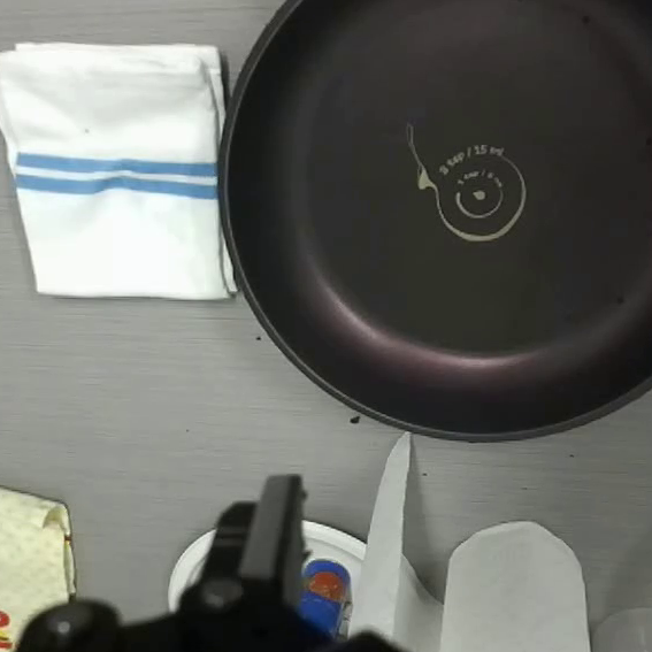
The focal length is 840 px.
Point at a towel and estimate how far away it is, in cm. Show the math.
Pixel: (107, 110)
Edge pixels: (100, 46), (115, 295)
Apparent span = sqrt((115 - 100)^2 + (295 - 46)^2) = 249 px
Actual span: about 16.2 cm
Depth = focal length * actual span / apparent span = 840 * 16.2 / 249 = 54.7 cm
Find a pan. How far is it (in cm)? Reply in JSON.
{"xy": [495, 151], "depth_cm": 51.6}
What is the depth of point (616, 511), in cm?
63.9
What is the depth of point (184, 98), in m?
0.526
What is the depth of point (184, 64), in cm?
52.2
